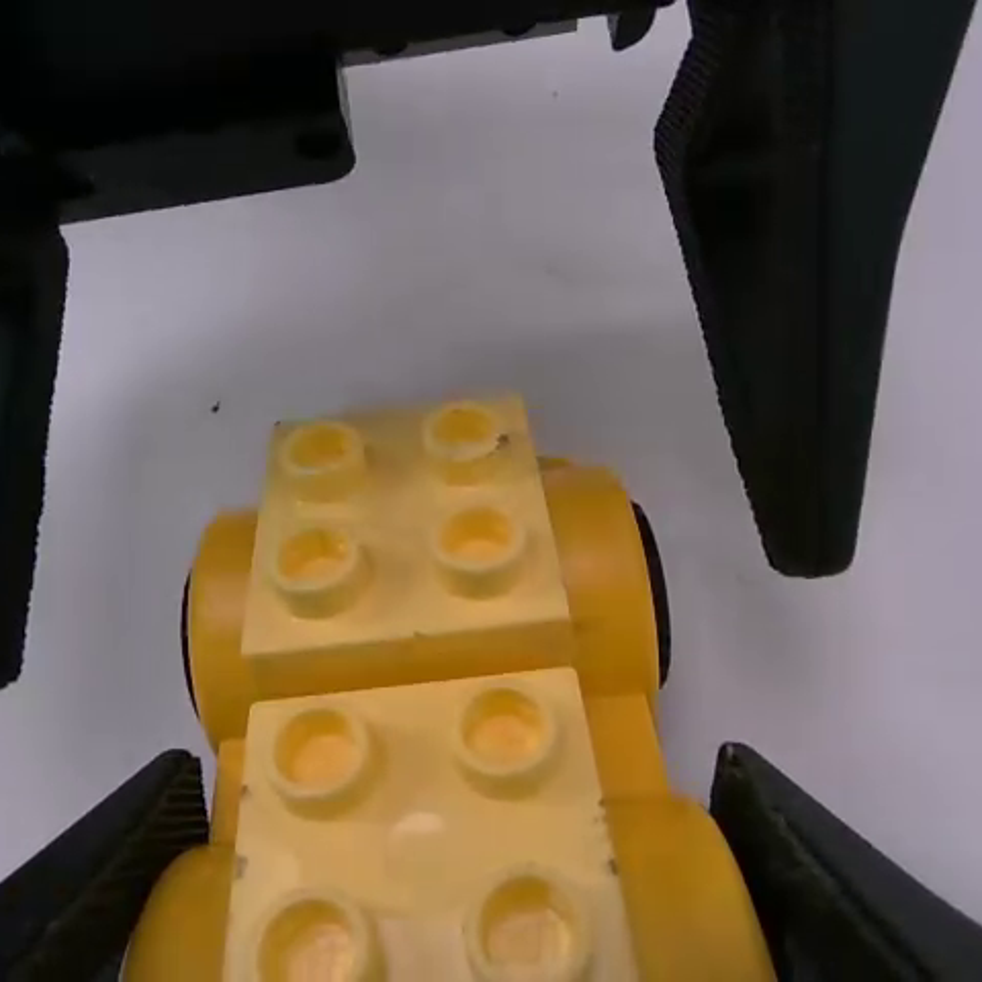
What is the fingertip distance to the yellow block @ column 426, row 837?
30 millimetres

